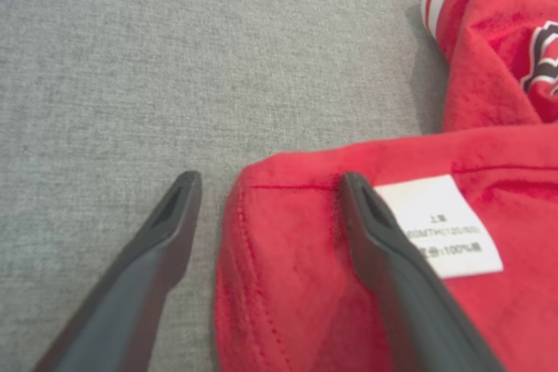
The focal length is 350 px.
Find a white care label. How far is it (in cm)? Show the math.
Location: (439, 222)
Edge pixels: (411, 181), (474, 274)
Size in the image = √((474 − 411)² + (274 − 181)²) = 112 px
Physical size ≈ 3.1 cm
Depth = focal length × physical size / size in the image = 350 × 3.1 / 112 = 9.7 cm
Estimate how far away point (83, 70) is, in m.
0.12
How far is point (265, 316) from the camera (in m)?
0.08
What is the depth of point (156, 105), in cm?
11.7
